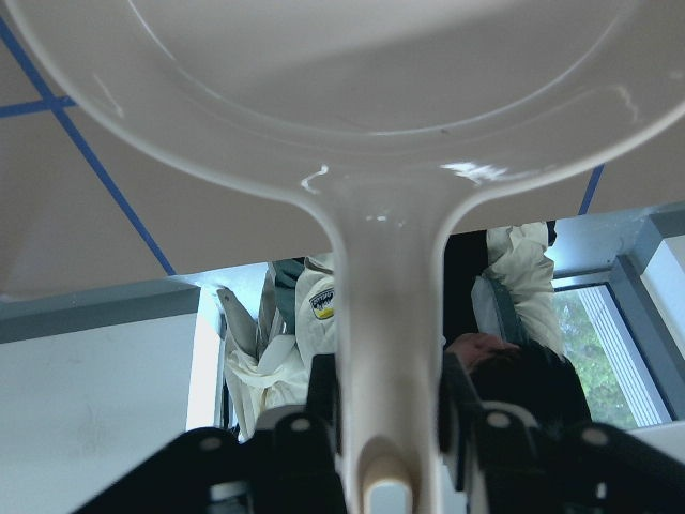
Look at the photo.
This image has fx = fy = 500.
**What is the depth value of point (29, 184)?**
461 millimetres

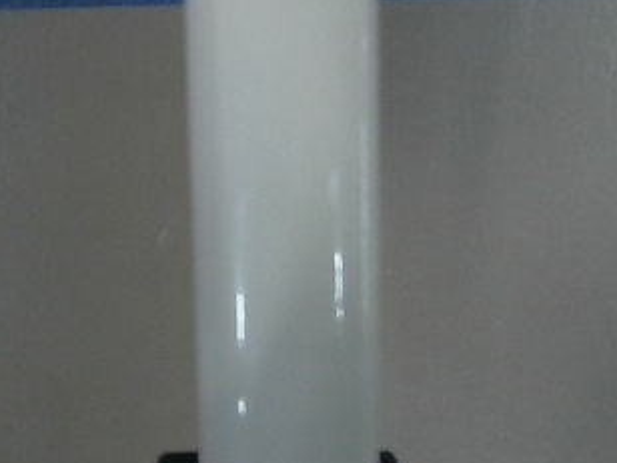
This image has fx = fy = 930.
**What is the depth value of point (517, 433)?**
293 millimetres

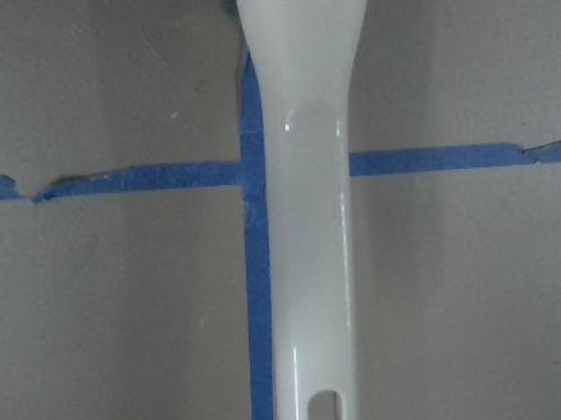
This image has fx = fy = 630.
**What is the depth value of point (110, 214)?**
235 millimetres

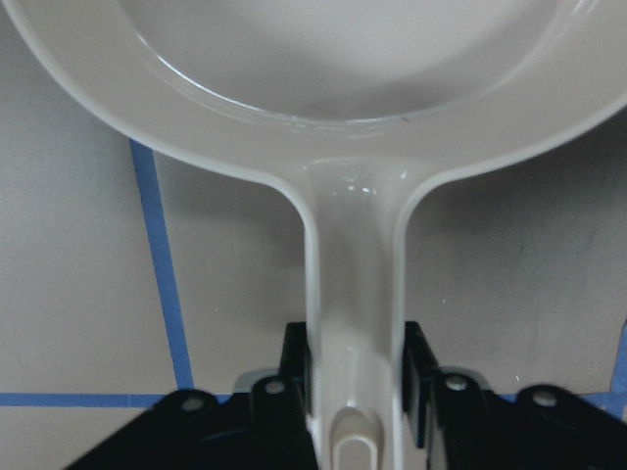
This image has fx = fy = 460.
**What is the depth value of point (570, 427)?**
93 millimetres

